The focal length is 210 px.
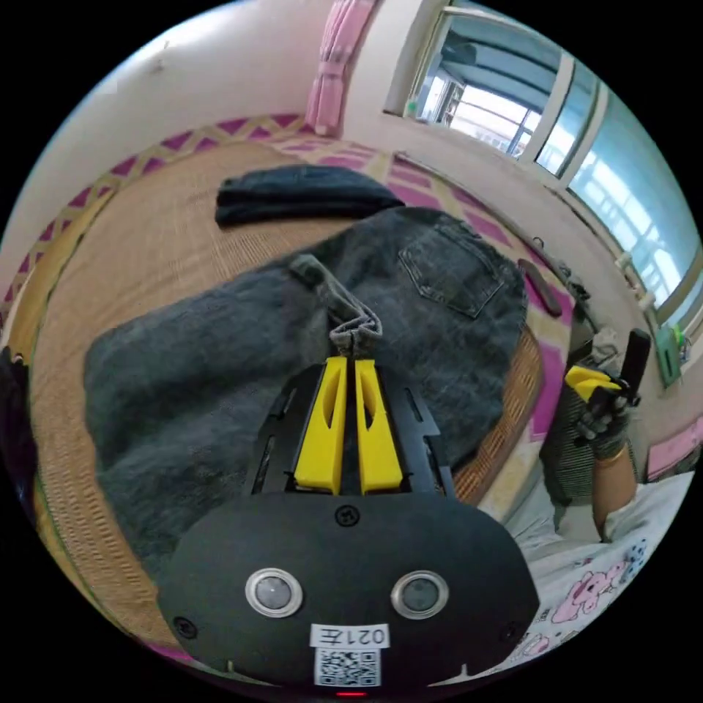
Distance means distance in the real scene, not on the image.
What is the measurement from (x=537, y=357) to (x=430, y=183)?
1.058 metres

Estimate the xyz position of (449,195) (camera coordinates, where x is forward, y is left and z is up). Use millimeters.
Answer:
(767, -470, 803)

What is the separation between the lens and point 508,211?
2.606 feet

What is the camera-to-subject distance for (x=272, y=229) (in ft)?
0.991

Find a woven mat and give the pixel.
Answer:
[146, 242]

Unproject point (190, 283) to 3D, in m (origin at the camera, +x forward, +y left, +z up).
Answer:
(0.222, 0.229, 0.105)

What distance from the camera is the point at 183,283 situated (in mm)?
220

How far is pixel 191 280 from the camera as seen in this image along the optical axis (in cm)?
22.5

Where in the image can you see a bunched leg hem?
[355, 329]

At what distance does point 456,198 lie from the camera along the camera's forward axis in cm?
77.5

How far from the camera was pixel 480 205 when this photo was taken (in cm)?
82.4

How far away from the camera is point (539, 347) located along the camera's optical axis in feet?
1.108

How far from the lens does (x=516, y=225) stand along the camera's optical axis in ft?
2.573

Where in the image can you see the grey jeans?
(220, 344)
